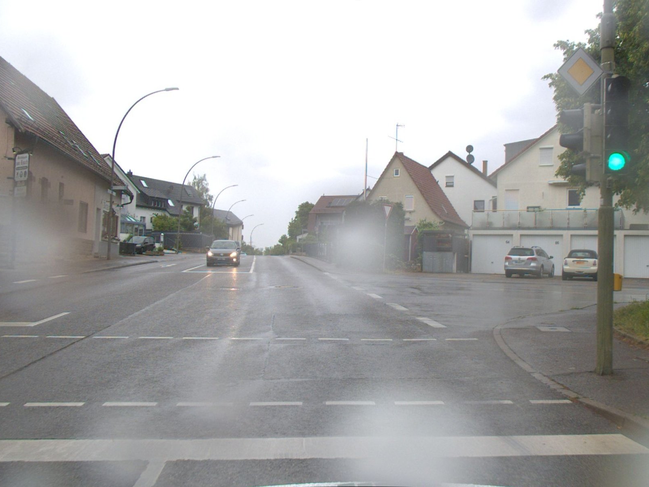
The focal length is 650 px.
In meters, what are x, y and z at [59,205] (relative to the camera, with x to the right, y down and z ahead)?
(-12.91, -1.76, 32.52)

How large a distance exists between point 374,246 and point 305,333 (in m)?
20.9

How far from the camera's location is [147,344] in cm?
986

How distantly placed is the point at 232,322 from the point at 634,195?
25.0 feet

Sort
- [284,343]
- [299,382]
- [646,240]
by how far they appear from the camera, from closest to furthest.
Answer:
[299,382]
[284,343]
[646,240]

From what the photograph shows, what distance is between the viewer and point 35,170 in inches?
1136

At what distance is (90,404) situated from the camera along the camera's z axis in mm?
6315

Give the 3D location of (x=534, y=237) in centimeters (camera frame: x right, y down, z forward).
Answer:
(1210, -34, 3731)

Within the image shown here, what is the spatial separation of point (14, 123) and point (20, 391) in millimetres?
22239

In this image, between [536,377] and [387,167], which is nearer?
[536,377]

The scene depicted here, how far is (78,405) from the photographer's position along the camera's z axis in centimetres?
628

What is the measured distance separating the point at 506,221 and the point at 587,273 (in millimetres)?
8662

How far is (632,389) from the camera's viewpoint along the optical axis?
664cm

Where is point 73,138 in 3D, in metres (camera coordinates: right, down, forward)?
(-15.18, -6.02, 40.36)

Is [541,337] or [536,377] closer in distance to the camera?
[536,377]

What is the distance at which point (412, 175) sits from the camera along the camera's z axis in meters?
61.5

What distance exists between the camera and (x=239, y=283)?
22.9 m

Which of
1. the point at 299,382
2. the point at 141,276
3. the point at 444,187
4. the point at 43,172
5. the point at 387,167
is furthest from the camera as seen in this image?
the point at 444,187

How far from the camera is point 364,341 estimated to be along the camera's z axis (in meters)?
10.3

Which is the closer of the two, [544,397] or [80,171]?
[544,397]

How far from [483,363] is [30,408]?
5.23 meters

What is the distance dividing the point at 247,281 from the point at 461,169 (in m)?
51.3

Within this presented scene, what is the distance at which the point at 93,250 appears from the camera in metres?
39.2
